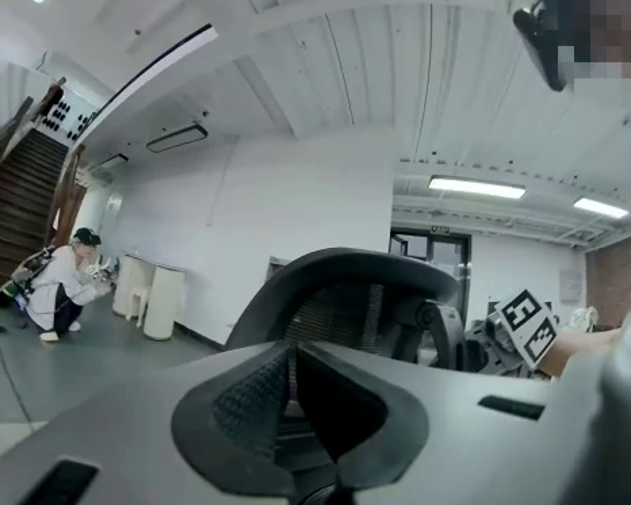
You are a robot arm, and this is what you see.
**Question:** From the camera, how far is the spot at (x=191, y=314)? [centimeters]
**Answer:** 205.2 centimeters from the camera.

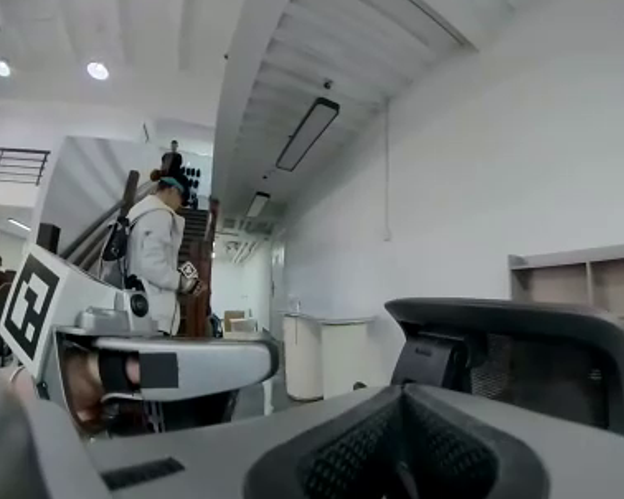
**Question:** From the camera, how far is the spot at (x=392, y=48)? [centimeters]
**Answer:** 149.1 centimeters from the camera.

